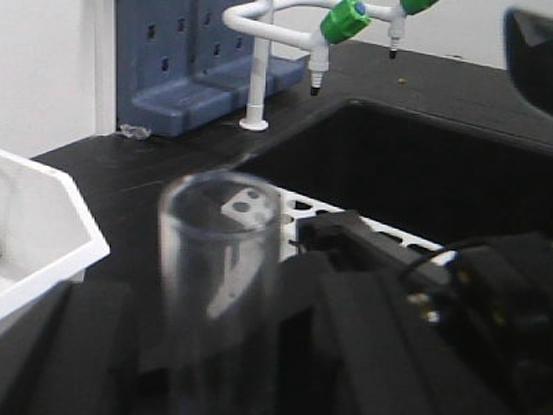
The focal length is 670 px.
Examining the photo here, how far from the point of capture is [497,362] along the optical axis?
0.190m

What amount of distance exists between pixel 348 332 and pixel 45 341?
4.3cm

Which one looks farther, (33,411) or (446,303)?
(446,303)

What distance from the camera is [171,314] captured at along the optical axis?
0.366 ft

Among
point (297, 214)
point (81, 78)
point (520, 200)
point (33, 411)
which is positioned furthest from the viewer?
point (520, 200)

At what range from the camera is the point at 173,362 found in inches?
4.53

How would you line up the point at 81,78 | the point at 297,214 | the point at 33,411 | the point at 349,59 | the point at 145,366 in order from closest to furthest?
1. the point at 33,411
2. the point at 145,366
3. the point at 297,214
4. the point at 81,78
5. the point at 349,59

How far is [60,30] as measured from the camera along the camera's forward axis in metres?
0.828

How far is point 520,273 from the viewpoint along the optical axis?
186 mm

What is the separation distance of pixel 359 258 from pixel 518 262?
0.225 feet

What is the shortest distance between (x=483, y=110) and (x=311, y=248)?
3.399ft

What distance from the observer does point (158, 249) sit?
2.276ft

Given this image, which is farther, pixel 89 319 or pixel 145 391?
pixel 145 391

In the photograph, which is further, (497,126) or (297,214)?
(497,126)

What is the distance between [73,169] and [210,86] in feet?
0.931

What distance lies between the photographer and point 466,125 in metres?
1.132

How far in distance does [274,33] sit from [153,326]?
15.87 inches

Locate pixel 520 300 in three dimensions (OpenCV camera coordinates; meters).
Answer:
(0.062, 0.023, 0.180)

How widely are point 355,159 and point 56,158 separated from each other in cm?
56.3

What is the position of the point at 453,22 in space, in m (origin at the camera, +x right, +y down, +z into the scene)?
(0.396, -0.412, 1.508)

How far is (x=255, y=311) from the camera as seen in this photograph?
0.112 m

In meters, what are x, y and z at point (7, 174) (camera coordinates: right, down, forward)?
(-0.242, -0.029, 0.599)

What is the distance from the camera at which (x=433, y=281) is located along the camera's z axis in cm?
21.2
